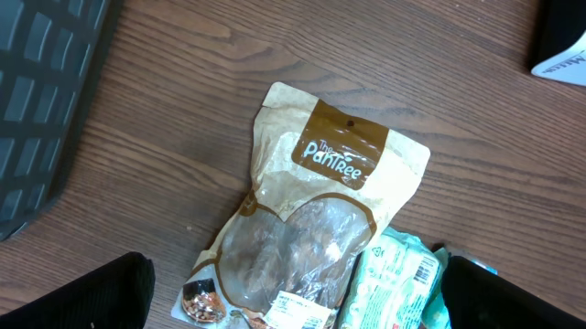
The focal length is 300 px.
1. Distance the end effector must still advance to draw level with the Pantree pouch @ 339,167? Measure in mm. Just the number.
155
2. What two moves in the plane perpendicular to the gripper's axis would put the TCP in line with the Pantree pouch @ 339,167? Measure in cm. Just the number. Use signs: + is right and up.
(3.9, -4.0)
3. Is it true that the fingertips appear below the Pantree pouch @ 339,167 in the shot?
yes
